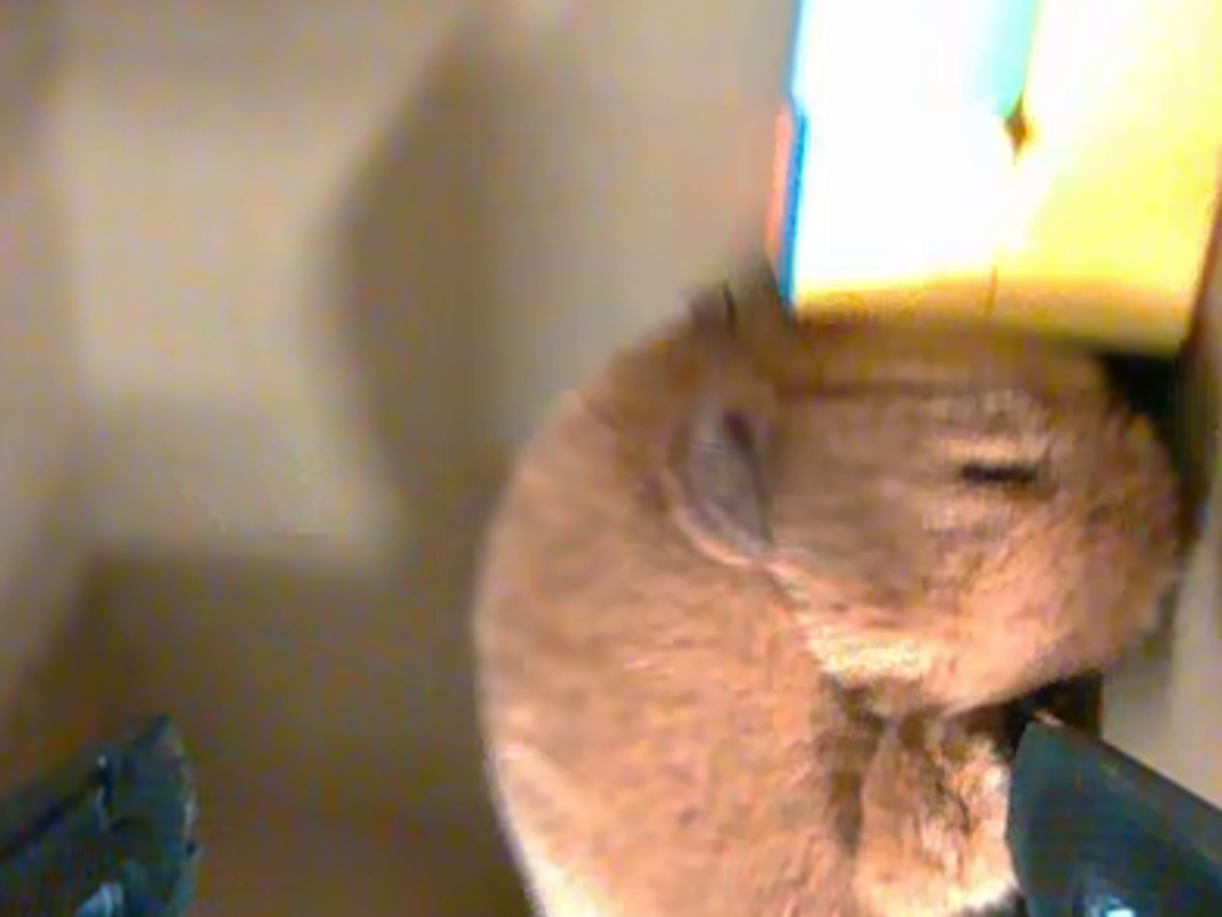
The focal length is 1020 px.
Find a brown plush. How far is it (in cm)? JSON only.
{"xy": [833, 531], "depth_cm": 11.4}
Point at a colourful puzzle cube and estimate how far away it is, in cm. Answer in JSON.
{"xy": [1030, 17], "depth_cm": 11.6}
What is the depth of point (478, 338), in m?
0.188
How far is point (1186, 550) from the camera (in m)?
0.118
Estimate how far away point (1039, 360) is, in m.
0.119
